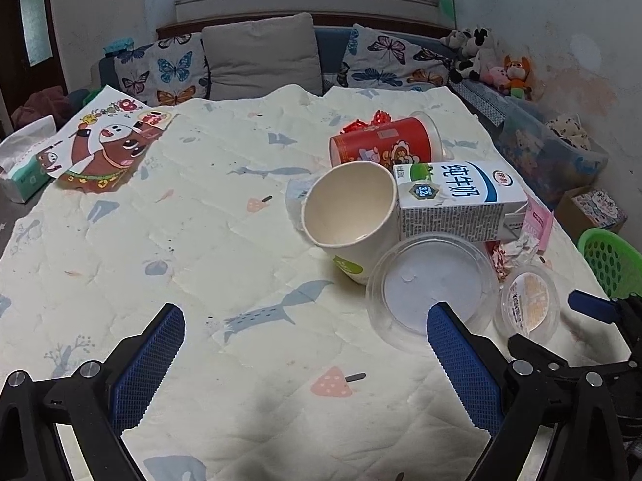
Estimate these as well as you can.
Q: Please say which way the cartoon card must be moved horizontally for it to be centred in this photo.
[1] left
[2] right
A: [2] right
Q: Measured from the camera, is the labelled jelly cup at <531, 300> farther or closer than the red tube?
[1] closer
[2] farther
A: [1] closer
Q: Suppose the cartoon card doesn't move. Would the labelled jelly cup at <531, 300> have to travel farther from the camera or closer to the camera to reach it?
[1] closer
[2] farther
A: [2] farther
